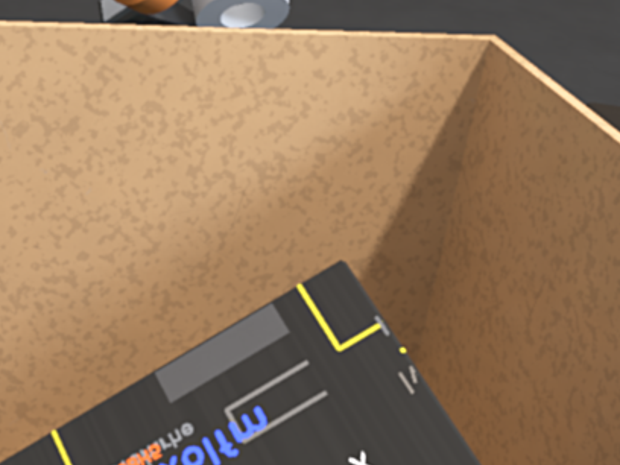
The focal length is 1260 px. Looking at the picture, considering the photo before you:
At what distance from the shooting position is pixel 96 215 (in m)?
0.45

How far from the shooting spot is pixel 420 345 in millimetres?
526

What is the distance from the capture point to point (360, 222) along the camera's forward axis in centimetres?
48.8

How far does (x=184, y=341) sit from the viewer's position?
19.26 inches

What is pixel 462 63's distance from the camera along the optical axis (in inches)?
18.44

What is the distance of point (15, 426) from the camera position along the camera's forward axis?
1.589 ft
